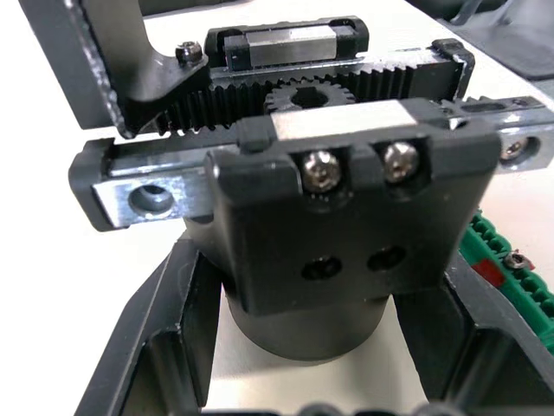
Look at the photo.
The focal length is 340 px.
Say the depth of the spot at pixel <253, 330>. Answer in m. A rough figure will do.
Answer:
0.09
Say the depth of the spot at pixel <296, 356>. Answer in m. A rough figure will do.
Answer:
0.09
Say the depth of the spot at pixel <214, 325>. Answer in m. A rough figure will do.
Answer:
0.07
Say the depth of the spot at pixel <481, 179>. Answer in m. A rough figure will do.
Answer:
0.05
